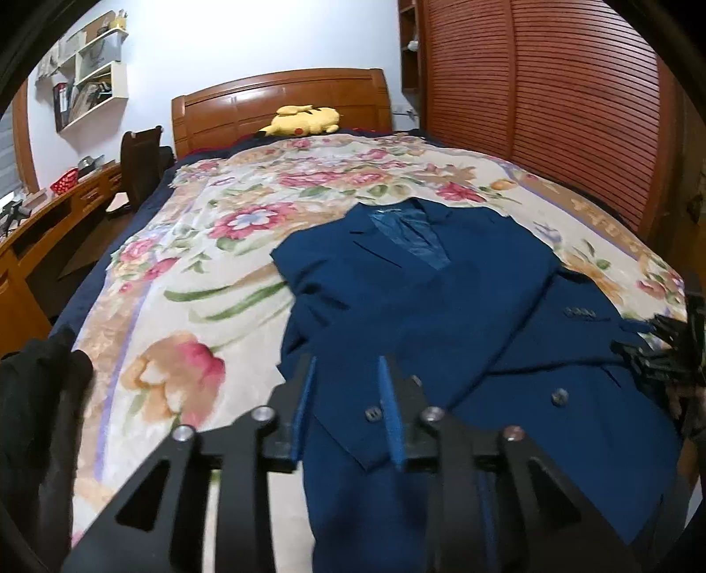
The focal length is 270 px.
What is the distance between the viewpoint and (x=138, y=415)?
0.208 m

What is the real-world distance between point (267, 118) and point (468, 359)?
176.9 centimetres

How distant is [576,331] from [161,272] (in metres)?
0.678

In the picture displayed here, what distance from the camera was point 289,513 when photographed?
153mm

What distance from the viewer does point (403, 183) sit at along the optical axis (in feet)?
2.349

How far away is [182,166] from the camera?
117.4 centimetres

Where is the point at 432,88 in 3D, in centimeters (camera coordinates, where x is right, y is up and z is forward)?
(49.6, 125.2, 125.6)

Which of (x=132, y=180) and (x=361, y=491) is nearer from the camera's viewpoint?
(x=361, y=491)

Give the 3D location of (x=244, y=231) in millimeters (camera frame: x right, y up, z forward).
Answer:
(-225, 129, 532)

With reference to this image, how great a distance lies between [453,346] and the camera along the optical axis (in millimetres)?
244

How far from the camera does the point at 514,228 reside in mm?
431

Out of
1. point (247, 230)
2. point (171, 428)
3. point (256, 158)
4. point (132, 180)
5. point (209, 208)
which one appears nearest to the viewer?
point (171, 428)

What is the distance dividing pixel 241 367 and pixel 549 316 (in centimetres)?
37.5

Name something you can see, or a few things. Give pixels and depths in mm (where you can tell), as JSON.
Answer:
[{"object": "navy blue suit jacket", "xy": [441, 309], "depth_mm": 278}, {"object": "bed", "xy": [199, 273], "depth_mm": 415}, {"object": "wooden headboard", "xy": [283, 102], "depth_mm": 1384}, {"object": "slatted wooden wardrobe", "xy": [552, 102]}, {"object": "yellow plush toy", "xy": [305, 121], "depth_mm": 1317}]

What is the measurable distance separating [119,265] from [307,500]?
658 millimetres

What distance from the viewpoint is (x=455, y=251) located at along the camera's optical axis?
0.415 meters

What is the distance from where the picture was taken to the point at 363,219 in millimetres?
494
